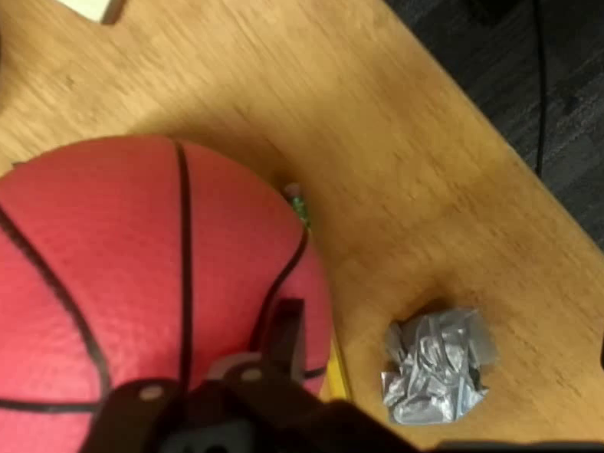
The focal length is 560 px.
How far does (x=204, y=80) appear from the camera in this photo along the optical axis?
0.214 metres

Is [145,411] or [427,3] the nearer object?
[145,411]

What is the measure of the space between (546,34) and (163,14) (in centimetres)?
98.3

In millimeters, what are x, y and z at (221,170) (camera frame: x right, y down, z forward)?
(-23, -16, 164)

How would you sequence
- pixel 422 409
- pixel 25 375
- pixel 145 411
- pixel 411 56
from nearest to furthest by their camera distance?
pixel 145 411
pixel 25 375
pixel 411 56
pixel 422 409

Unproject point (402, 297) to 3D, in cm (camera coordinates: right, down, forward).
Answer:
(4.2, 3.0, 23.4)

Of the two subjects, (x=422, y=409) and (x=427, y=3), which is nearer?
(x=422, y=409)

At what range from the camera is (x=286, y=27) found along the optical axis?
20.6cm

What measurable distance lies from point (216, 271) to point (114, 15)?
0.385 feet

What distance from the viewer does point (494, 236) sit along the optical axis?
22.3 cm

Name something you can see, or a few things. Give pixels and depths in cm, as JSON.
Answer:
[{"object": "ball", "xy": [117, 268], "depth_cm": 13.4}]

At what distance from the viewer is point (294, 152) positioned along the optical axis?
219mm

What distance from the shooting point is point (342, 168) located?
22.0cm

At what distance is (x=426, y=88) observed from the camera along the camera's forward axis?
20.8cm

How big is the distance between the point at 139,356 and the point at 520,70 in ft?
3.483

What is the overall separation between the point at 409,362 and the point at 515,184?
8.3 centimetres

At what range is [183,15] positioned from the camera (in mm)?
208

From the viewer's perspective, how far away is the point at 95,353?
0.127m
